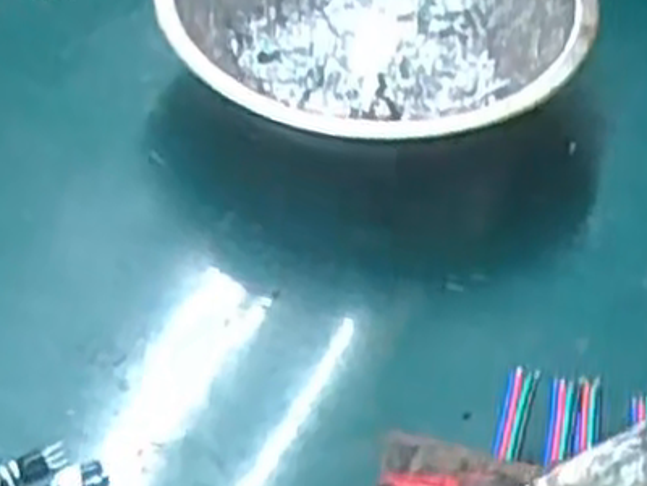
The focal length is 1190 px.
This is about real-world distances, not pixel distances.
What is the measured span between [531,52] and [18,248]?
0.539 ft

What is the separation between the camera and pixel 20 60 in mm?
374

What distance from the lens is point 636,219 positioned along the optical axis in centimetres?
35.3

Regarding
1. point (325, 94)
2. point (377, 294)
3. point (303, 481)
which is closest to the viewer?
point (303, 481)

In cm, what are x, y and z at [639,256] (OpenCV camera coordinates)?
(9.0, 0.4, 34.1)

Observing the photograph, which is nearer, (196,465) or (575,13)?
(196,465)

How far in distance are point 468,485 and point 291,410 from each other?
2.50 inches

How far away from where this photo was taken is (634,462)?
0.195 m

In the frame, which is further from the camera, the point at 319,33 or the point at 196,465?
the point at 319,33

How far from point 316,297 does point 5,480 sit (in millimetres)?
93

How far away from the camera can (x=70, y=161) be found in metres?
0.347

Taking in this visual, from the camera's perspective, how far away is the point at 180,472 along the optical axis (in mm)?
281

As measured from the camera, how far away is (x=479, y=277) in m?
0.326

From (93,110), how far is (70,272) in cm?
6.1

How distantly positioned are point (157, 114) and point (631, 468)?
0.211 meters

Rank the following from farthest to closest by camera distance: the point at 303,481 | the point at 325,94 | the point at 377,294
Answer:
the point at 325,94 → the point at 377,294 → the point at 303,481

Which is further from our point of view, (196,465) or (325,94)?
(325,94)

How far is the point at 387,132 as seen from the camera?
30.7 cm

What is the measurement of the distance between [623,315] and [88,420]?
14.5 cm

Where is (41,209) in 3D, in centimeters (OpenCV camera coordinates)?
(-8.0, -0.9, 33.5)

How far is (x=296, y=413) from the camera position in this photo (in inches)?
11.54

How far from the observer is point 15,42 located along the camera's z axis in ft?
1.247

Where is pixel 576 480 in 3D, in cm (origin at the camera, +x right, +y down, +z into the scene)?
(4.2, 3.9, 19.9)
